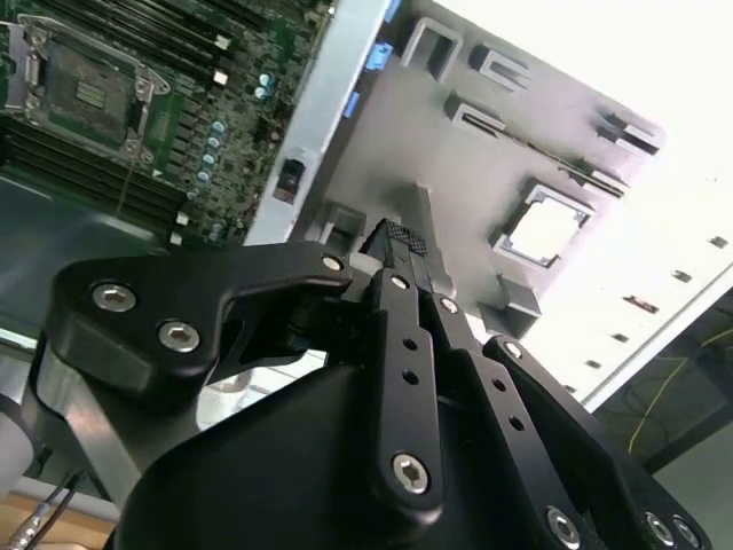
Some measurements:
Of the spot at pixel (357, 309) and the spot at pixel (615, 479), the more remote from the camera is the spot at pixel (357, 309).
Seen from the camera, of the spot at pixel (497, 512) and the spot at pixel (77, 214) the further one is the spot at pixel (77, 214).
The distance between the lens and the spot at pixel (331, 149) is 0.34 m.
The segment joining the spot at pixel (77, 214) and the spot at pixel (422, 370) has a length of 0.37 m.
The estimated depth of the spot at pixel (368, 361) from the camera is 0.09 m.
